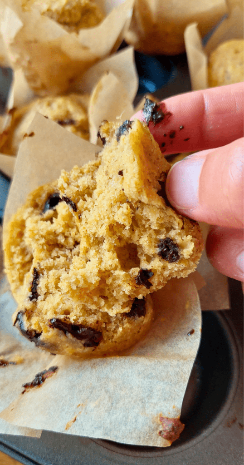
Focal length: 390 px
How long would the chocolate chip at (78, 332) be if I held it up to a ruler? About 0.017 m
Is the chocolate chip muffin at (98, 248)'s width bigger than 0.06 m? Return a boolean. True
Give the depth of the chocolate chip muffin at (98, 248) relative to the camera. About 0.118 m
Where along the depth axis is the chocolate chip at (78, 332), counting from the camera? About 0.119 m
